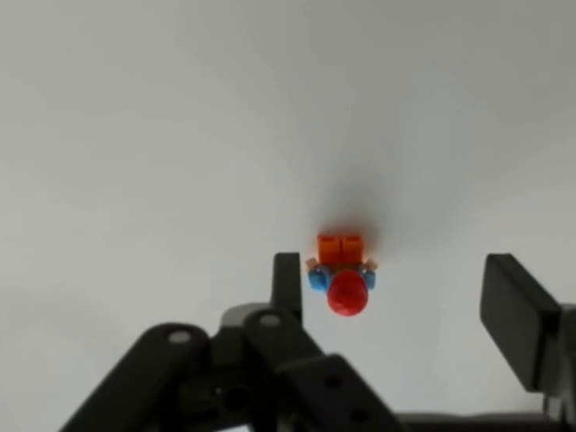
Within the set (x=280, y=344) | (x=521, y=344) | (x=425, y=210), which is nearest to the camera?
(x=280, y=344)

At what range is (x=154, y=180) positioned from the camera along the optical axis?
19.5 centimetres

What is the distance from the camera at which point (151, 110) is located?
0.612 feet

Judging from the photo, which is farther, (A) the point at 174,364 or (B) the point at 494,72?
(B) the point at 494,72

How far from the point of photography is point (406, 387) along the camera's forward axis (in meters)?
0.22

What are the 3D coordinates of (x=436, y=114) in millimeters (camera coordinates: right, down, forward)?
(48, -33, 185)

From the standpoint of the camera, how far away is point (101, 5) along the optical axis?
0.18 meters

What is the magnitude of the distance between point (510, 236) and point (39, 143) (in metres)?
0.16

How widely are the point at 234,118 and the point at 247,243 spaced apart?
4.4 cm

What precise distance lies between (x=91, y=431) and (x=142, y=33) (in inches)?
5.04

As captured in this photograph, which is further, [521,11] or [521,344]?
[521,11]

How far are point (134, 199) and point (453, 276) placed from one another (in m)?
0.12

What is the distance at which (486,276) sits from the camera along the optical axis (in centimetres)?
16.6

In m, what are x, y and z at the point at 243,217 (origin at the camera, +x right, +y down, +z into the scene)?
(-0.015, 0.000, 0.199)

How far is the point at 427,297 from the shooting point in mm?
207

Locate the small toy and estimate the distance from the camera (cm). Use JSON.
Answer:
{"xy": [346, 287], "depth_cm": 17.2}

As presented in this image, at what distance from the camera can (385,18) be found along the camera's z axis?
17.6cm

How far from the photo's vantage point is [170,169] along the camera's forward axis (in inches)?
7.60
